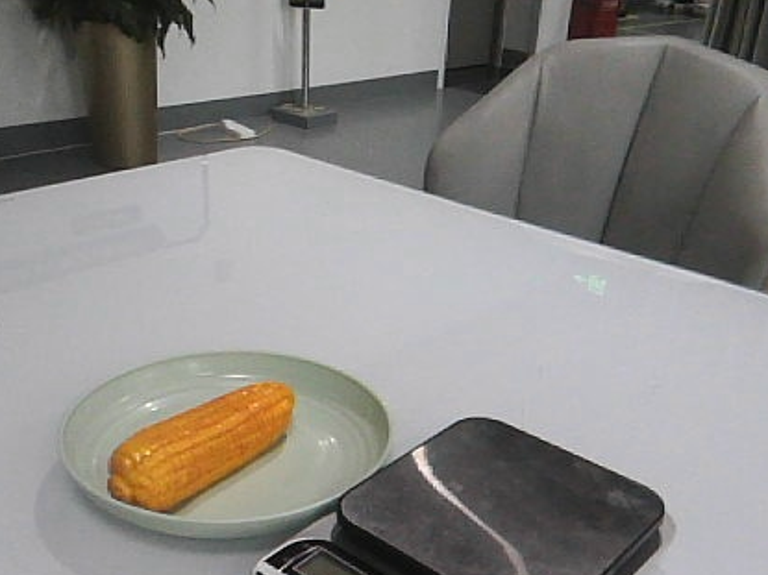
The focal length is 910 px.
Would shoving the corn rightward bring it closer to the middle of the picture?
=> yes
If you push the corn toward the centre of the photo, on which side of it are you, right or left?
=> left
